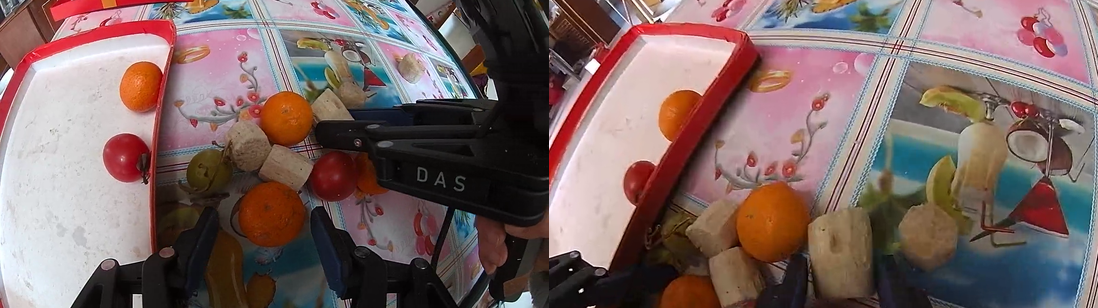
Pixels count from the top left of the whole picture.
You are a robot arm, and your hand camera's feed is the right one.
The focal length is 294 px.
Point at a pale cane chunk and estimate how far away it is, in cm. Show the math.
Pixel: (840, 258)
Opposite edges: (838, 209), (842, 299)
Size in pixels = √((842 − 838)² + (299 − 209)²) = 90 px
Actual size ≈ 3.6 cm
Depth = focal length × actual size / size in pixels = 294 × 3.6 / 90 = 11.8 cm
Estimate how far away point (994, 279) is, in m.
0.12
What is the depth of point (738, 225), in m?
0.13
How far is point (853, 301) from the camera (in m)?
0.13
